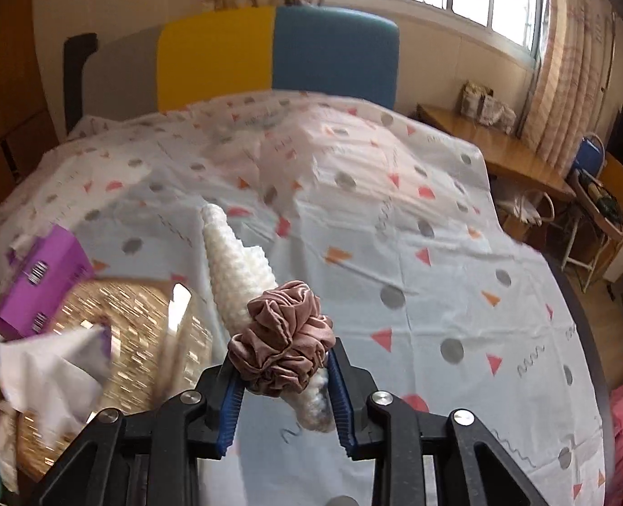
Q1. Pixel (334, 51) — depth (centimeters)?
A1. roughly 66.5 centimeters

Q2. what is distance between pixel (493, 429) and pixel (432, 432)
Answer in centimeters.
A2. roughly 24.7 centimeters

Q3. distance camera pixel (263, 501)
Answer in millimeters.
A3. roughly 152 millimeters

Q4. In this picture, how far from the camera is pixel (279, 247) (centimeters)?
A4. roughly 31.7 centimeters

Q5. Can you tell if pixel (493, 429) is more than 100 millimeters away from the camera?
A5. yep

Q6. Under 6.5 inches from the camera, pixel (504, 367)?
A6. nope

